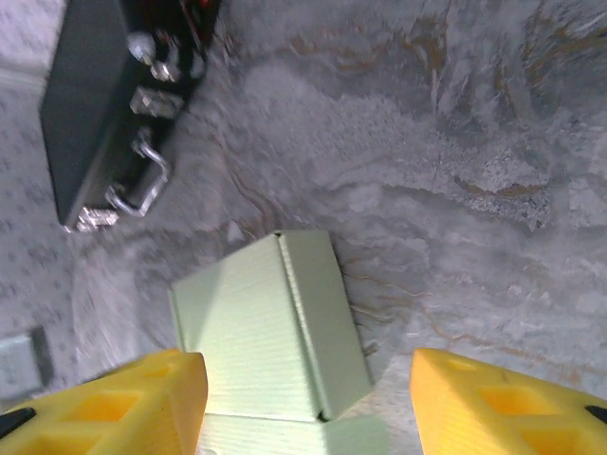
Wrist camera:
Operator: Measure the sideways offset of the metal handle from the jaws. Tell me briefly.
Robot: 6.5 inches left, approximately.
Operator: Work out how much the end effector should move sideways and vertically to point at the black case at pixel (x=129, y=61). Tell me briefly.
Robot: Slide 5.6 inches left and 2.7 inches up.
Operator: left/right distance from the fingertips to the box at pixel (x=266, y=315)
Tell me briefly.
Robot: For the box at pixel (x=266, y=315): 0.9 inches left.
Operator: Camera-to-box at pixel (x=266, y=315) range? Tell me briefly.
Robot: I'd estimate 8.3 inches.
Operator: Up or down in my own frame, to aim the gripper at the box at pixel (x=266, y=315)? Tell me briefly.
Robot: You'd move down.
